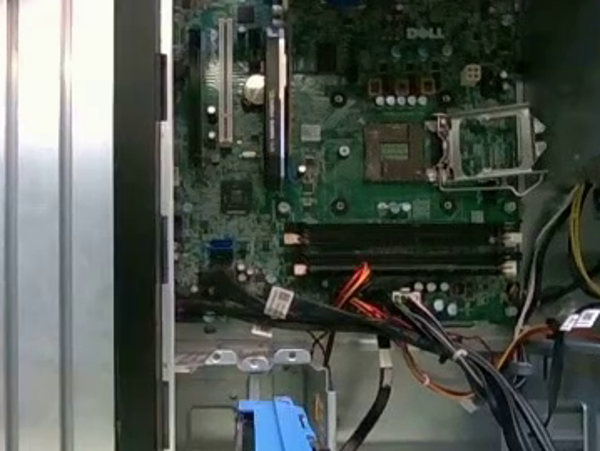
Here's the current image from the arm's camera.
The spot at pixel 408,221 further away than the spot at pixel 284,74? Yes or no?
Yes.
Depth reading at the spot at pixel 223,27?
It's about 18 inches away.
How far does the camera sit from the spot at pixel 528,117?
It's roughly 18 inches from the lens.
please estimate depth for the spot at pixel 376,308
Maybe 16 inches.
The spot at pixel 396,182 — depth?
Roughly 19 inches.
